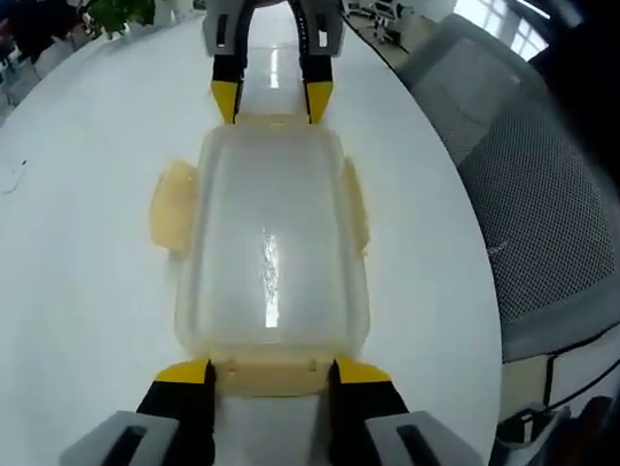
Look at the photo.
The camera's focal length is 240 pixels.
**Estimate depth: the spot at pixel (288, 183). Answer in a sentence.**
The camera sees the spot at pixel (288, 183) at a depth of 154 millimeters.

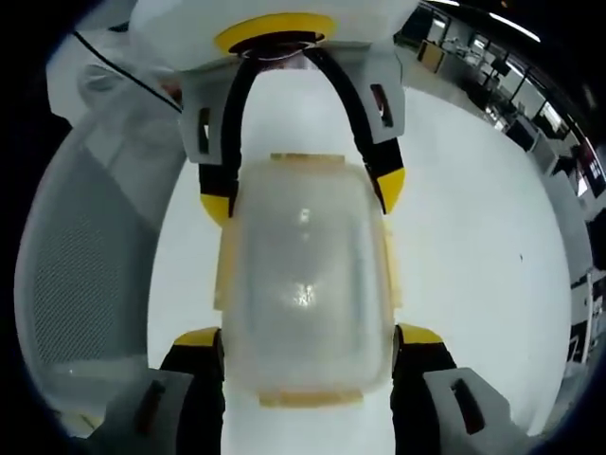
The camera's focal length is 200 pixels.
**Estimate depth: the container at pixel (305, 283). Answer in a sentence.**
The camera sees the container at pixel (305, 283) at a depth of 163 millimeters.

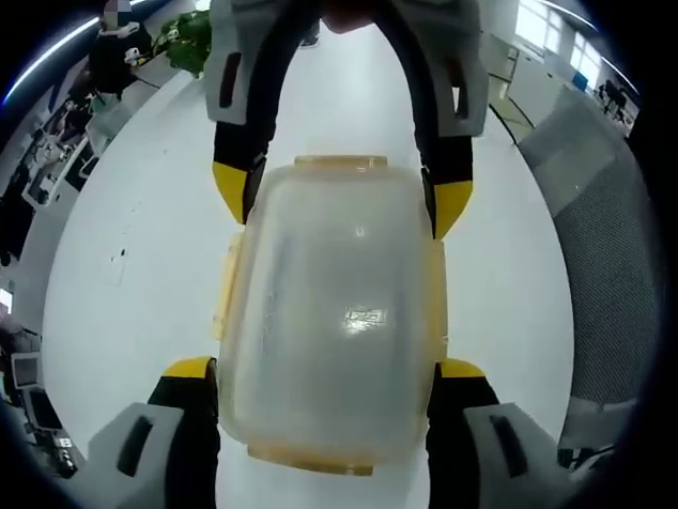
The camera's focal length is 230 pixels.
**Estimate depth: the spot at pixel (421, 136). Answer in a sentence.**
The camera sees the spot at pixel (421, 136) at a depth of 90 millimeters.

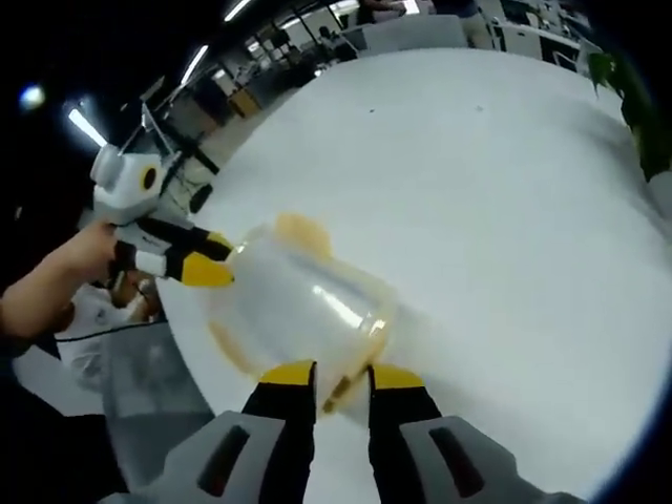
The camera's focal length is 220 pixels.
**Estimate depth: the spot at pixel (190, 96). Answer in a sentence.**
The camera sees the spot at pixel (190, 96) at a depth of 3056 millimeters.

